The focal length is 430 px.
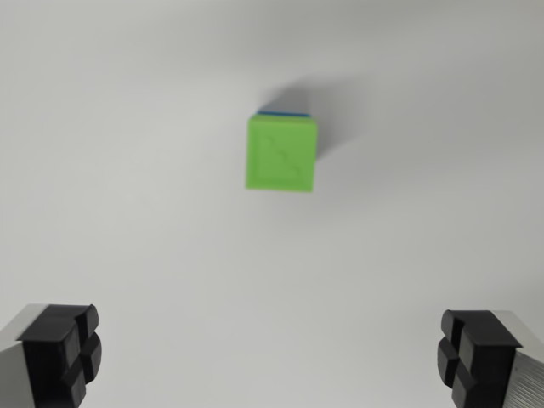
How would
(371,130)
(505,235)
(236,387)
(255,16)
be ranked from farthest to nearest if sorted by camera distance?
(236,387) → (505,235) → (371,130) → (255,16)

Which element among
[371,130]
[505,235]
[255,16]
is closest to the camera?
[255,16]

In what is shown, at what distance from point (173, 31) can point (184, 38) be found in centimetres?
1.1

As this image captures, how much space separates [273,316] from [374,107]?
0.836 ft

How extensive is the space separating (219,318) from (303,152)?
25.0 cm

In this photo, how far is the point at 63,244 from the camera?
1.546 feet

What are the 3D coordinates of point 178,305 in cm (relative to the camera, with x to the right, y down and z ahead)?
(-11.4, 11.4, 49.1)

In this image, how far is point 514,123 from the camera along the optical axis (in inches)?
16.77

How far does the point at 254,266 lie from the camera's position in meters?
0.48

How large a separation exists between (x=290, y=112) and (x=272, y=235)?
0.13 m

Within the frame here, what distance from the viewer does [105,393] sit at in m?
0.53

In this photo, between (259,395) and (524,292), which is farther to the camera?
(259,395)

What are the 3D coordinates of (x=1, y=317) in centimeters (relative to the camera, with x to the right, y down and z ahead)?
(-32.0, 12.9, 49.9)

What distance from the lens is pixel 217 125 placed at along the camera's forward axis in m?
0.43

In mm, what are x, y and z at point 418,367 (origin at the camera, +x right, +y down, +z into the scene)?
(164, 191, 510)

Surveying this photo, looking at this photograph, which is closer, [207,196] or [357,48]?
[357,48]

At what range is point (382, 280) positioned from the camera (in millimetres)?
478

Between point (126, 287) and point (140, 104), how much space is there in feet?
0.67

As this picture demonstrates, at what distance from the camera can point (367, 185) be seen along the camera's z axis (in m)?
0.45

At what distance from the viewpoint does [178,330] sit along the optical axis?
1.642 feet

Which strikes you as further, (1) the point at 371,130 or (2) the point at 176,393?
(2) the point at 176,393

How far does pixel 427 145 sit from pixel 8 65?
0.42 metres

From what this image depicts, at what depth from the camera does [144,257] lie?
0.47 meters
